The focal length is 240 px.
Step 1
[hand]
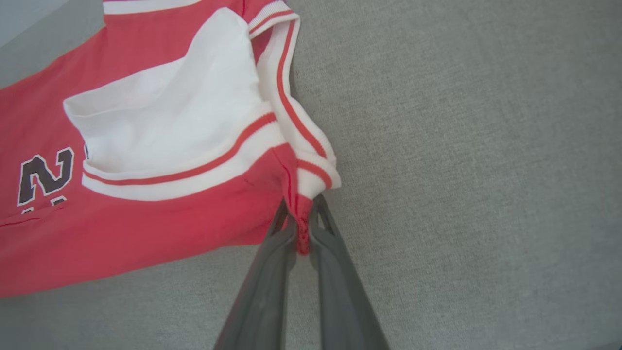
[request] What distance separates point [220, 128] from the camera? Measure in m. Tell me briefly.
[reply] Depth: 0.159 m.
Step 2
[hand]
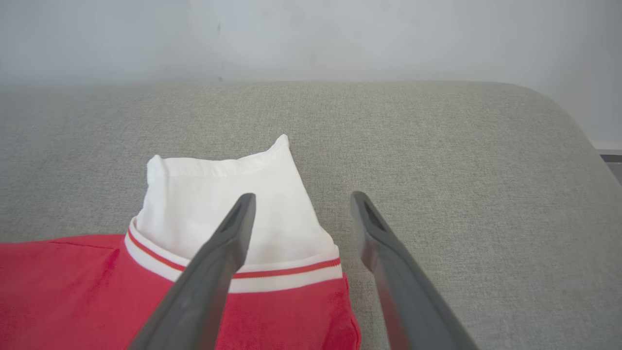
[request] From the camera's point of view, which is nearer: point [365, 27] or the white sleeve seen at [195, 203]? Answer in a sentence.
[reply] The white sleeve seen at [195, 203] is closest.
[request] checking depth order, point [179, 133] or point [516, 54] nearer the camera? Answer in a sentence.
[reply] The closer one is point [179, 133].
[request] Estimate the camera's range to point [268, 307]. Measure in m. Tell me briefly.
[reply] Close to 0.157 m.
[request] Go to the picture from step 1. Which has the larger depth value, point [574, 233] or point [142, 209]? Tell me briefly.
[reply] Point [142, 209].
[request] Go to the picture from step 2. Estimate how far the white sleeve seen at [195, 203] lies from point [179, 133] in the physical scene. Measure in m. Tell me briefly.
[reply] Around 0.097 m, point to point.
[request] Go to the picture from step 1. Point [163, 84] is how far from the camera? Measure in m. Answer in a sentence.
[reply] It's roughly 0.184 m from the lens.
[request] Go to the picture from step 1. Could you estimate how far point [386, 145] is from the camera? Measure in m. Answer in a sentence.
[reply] Its depth is about 0.154 m.
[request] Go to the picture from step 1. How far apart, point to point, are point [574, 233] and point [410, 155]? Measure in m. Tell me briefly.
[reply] About 0.102 m, straight-line.
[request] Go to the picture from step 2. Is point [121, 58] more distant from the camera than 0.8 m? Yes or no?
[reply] No
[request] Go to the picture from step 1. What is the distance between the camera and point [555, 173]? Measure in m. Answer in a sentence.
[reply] The camera is 0.133 m from point [555, 173].
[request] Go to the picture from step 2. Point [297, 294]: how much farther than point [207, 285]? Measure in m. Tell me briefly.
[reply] Roughly 0.095 m.
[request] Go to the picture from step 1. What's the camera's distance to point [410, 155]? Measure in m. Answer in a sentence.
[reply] Its depth is about 0.150 m.
